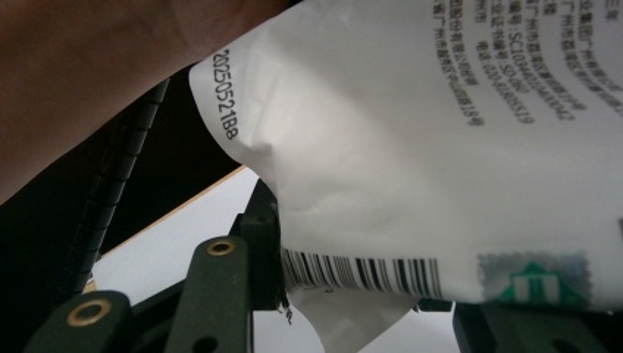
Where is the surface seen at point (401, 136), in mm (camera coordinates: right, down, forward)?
(19, -8, 68)

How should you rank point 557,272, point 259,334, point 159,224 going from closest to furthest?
point 557,272
point 259,334
point 159,224

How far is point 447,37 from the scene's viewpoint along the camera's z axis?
0.071m

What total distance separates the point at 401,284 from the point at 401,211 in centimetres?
1.4

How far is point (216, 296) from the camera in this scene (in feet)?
0.202

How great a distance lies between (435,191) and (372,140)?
0.056 feet

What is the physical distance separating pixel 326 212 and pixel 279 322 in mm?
178

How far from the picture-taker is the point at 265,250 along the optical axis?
82 millimetres

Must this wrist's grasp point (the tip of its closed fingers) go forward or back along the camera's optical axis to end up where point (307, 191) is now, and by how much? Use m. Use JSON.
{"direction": "back", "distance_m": 0.040}

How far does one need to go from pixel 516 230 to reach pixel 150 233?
39.4cm

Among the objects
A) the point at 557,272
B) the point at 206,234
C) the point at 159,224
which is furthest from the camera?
the point at 159,224

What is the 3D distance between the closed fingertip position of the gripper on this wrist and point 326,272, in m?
0.045

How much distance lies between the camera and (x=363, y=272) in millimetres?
65

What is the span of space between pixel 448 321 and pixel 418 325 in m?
0.018

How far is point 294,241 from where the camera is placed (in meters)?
0.073

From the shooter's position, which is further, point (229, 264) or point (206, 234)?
point (206, 234)

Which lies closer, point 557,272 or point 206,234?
point 557,272

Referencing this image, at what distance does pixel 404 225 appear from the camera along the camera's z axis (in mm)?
62

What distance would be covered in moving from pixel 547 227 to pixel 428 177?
0.021m

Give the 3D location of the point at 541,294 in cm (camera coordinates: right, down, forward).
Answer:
(4.0, 2.1, 5.5)

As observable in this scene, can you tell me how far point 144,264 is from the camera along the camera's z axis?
0.325 m

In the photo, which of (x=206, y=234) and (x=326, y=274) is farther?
(x=206, y=234)

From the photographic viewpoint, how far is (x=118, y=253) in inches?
14.15

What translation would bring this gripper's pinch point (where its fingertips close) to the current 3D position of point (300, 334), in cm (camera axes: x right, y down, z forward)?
(-1.6, 9.6, 9.5)

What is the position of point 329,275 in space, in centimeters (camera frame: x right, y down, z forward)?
(0.4, 2.2, 7.0)

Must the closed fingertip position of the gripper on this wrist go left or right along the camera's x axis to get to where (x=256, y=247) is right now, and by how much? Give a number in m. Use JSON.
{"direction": "left", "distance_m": 0.023}

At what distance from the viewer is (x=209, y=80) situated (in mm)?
84
